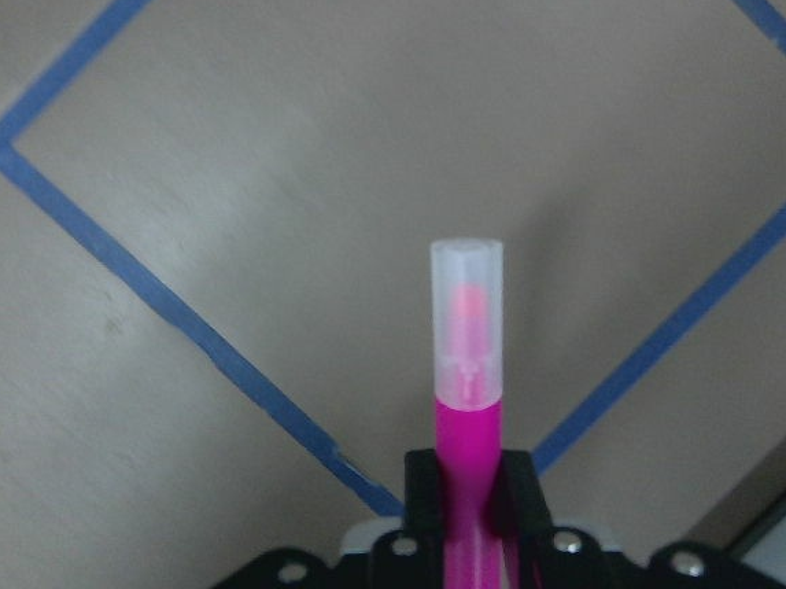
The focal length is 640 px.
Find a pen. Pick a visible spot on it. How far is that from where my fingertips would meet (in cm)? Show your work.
Where the fingertips would meet: pixel (467, 490), depth ≈ 16.0 cm
Pen: pixel (467, 265), depth ≈ 14.8 cm
Forward = object depth − fingertip depth = 14.8 − 16.0 = -1.2 cm
Right of the fingertips ≈ -0.1 cm
Down from the fingertips ≈ -5.7 cm
Straight-line distance = √(forward² + right² + down²) = √((-1.2)² + (-0.1)² + (-5.7)²) = 5.8 cm
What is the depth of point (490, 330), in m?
0.149
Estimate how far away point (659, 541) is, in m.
0.256
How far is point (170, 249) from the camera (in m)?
0.243
